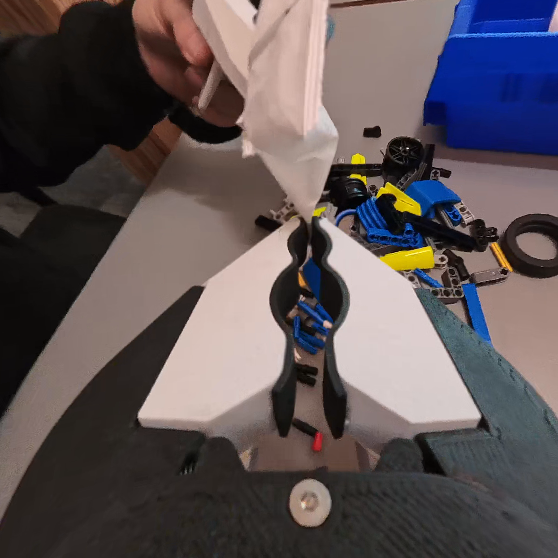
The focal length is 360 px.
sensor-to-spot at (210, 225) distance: 13.3 in
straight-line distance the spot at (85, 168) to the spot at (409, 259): 74.1 in
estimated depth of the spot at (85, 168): 69.1 in
